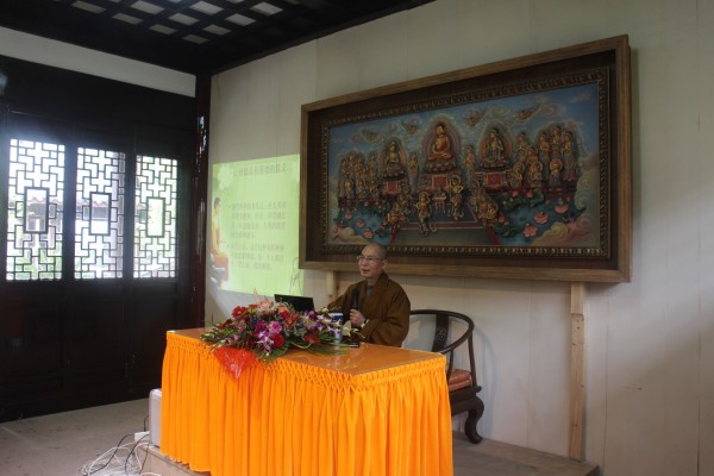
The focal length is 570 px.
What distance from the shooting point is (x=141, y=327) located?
17.8ft

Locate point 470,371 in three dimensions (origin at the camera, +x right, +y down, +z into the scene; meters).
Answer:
(0.73, 0.86, 3.67)

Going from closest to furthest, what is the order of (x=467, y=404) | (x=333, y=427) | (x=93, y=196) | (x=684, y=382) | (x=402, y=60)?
(x=333, y=427)
(x=684, y=382)
(x=467, y=404)
(x=402, y=60)
(x=93, y=196)

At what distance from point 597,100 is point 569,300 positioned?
3.79ft

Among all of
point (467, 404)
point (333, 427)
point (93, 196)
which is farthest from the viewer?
point (93, 196)

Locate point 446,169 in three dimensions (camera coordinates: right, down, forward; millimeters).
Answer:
(603, -459, 3830)

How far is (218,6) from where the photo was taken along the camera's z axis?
4.59 metres

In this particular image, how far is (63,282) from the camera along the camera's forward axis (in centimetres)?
489

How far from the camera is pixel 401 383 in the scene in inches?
95.7

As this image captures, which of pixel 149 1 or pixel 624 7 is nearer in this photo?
pixel 624 7

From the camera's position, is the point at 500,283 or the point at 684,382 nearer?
the point at 684,382

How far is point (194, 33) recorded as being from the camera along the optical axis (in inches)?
204

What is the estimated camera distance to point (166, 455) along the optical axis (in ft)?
10.9

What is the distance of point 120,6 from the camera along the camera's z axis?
15.1 ft

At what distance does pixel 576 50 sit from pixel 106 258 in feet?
13.8

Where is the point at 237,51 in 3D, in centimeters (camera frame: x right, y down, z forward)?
(-115, -179, 550)

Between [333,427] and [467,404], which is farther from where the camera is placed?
[467,404]

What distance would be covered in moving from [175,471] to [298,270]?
2139mm

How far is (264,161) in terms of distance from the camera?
536 centimetres

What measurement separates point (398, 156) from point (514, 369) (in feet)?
5.48

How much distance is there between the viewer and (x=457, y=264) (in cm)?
377

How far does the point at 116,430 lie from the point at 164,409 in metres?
1.34

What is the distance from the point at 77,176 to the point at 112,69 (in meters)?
1.08
